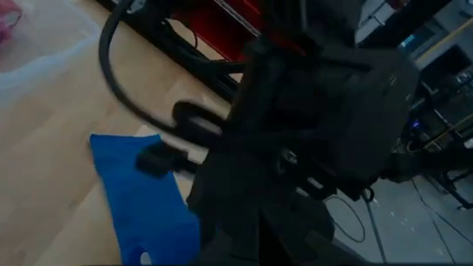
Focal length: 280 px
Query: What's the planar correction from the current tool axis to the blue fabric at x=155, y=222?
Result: Left 10.1 centimeters and down 12.8 centimeters
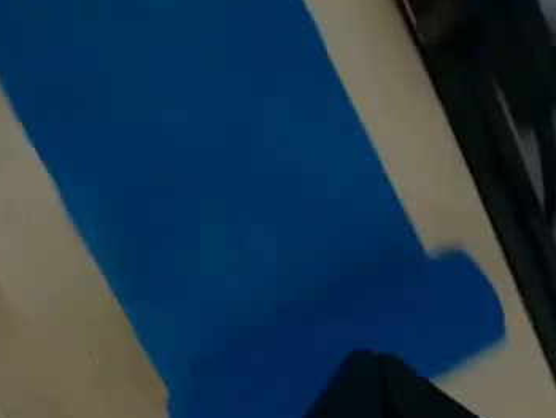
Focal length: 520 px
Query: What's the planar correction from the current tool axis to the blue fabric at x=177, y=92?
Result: Left 6.1 centimeters and up 5.7 centimeters
